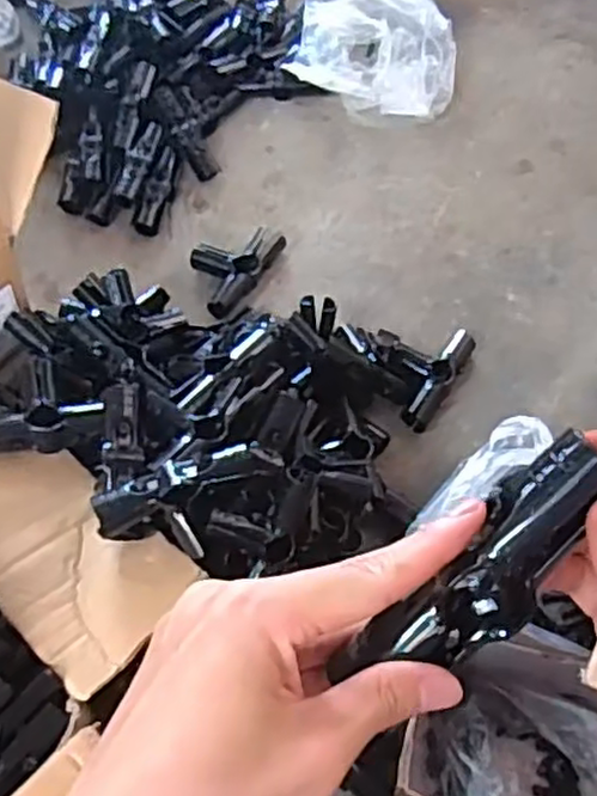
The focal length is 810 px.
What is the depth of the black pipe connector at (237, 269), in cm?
98.4
